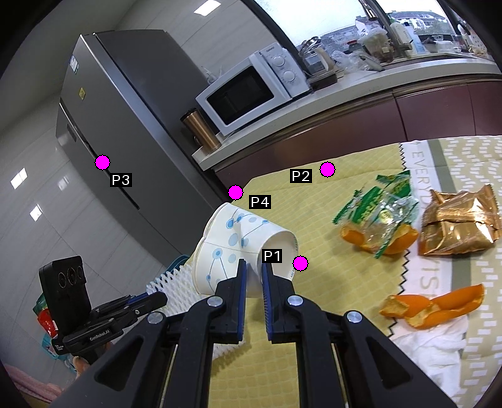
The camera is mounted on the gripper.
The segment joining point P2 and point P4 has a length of 21.3 inches.
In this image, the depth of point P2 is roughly 12.1 inches.
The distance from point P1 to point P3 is 44.1 inches.
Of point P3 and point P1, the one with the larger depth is point P3.
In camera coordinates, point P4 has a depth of 31.9 inches.
